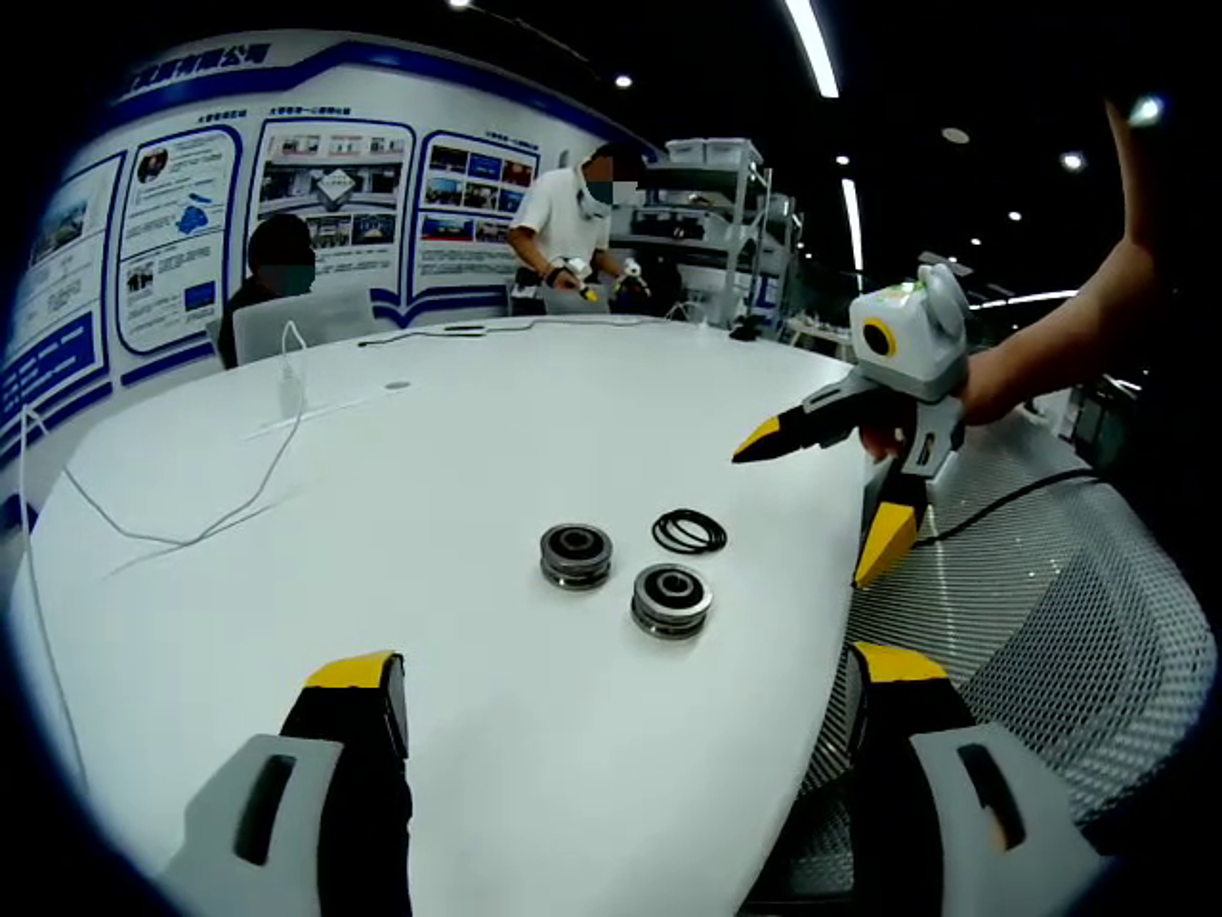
the wheels breadth (centimetres): 4.0
